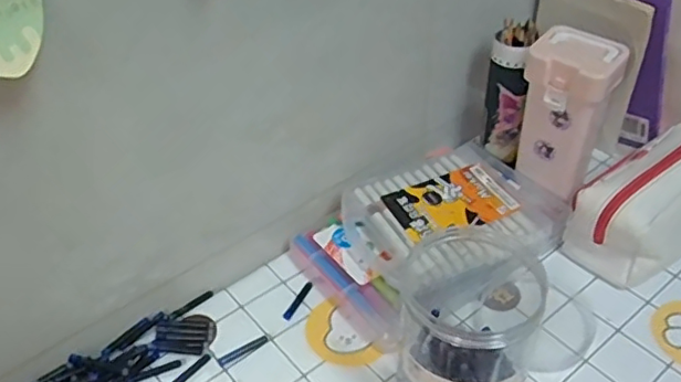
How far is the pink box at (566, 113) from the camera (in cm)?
65.5
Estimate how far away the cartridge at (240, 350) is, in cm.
56.4
